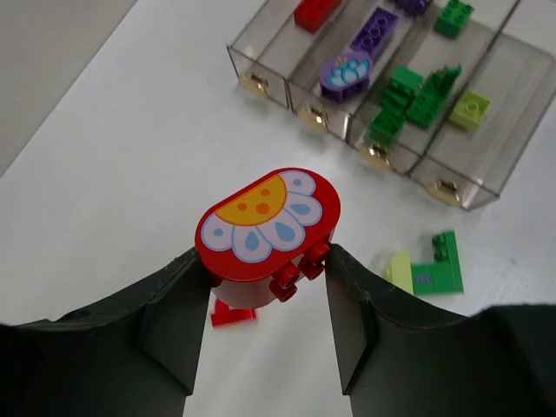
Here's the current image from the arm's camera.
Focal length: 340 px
What's the depth to the point at [523, 109], in inches?
Answer: about 15.5 inches
From the point at [265, 301], how far is the point at [234, 268], in inches?
Answer: about 1.1 inches
Can you see whether the point at [268, 83] or the point at [234, 268] is farther from the camera?
Answer: the point at [268, 83]
Am I right that the point at [147, 175] is closer to the camera than the point at [265, 301], or not? Return a boolean.
Answer: false
For this image, determine the depth of the point at [354, 113]. Measure in inches.
Answer: about 15.3 inches
How far does the camera sit from the point at [432, 52], in inches?
Answer: about 16.4 inches
What distance separates the point at [268, 83] from the point at [354, 113], in inches?
Answer: about 4.1 inches
